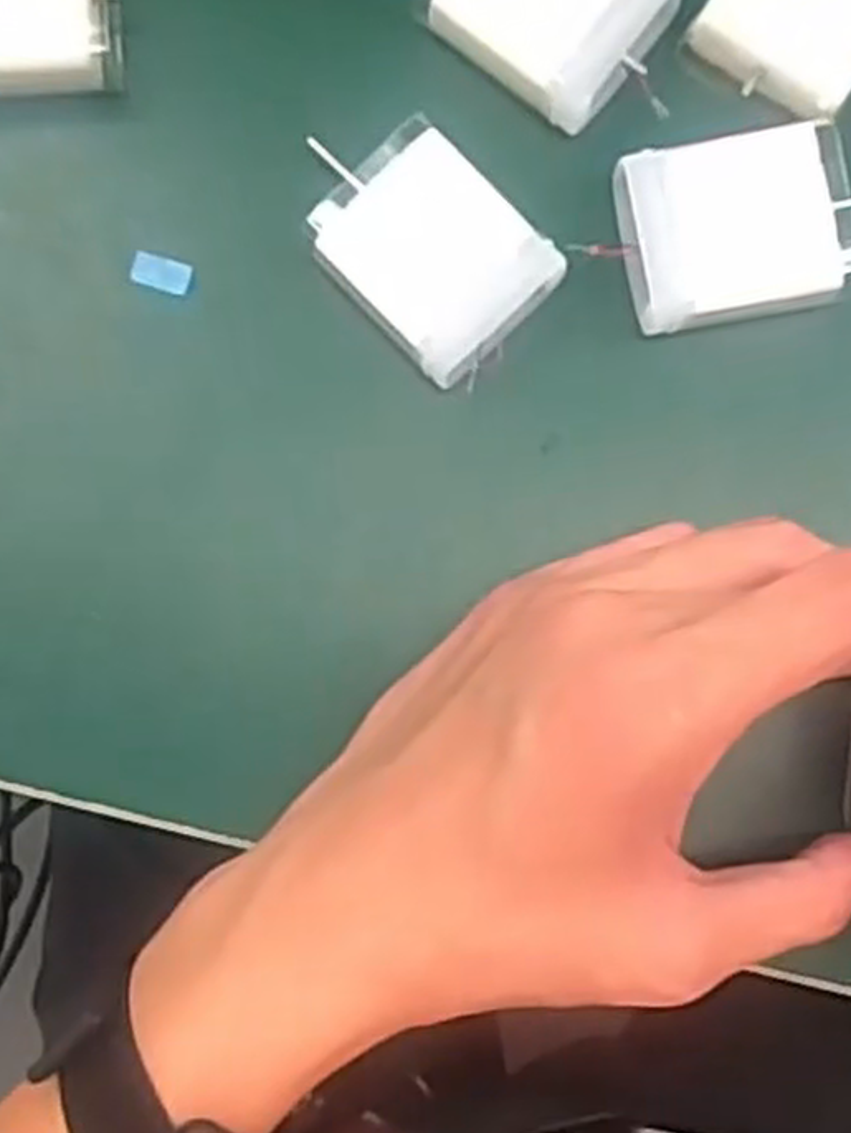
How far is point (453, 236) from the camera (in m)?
0.288
